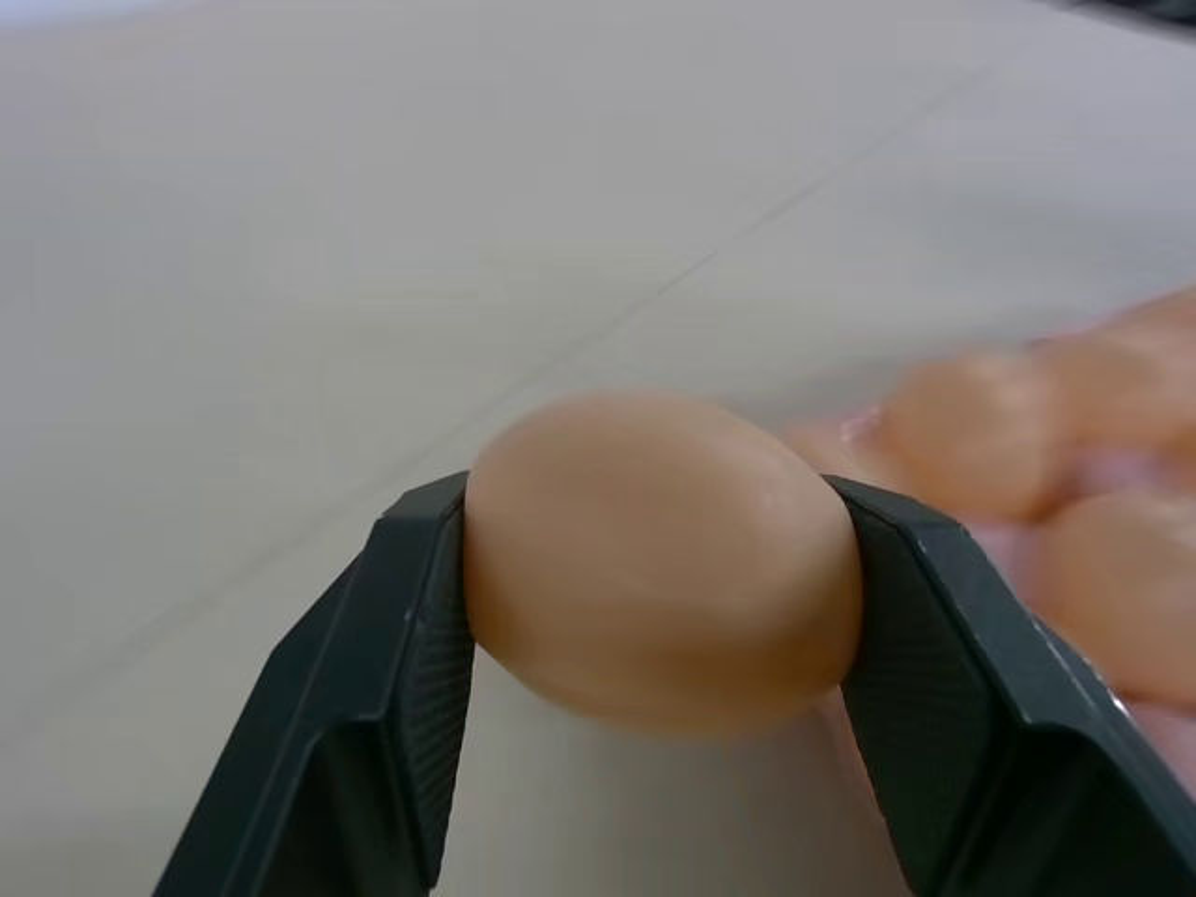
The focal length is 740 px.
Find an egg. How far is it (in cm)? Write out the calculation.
Position in the image: (662, 561)
Endpoints: (464, 564), (856, 564)
Size in the image = 856 - 464 = 392 px
True size: about 4.3 cm
Distance from the camera = focal length * true size / size in the image = 740 * 4.3 / 392 = 8.1 cm
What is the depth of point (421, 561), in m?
0.07
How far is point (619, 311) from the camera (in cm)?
25.3
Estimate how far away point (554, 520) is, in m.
0.08
